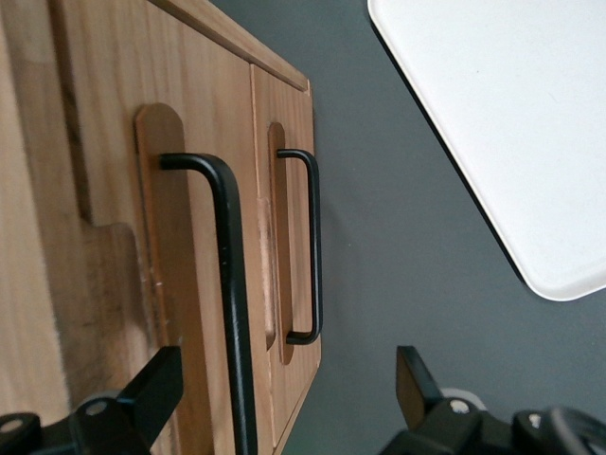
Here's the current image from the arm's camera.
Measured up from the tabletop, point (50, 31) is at 32.0 centimetres.
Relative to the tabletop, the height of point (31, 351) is 33.8 centimetres.
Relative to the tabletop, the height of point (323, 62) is 0.0 centimetres.
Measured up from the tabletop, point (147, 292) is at 29.4 centimetres.
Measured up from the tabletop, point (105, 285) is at 31.6 centimetres.
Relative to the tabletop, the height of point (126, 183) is 29.8 centimetres.
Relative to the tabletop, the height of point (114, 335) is 31.6 centimetres.
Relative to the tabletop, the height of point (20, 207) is 33.7 centimetres.
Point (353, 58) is 0.0 centimetres above the tabletop.
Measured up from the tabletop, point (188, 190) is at 26.0 centimetres.
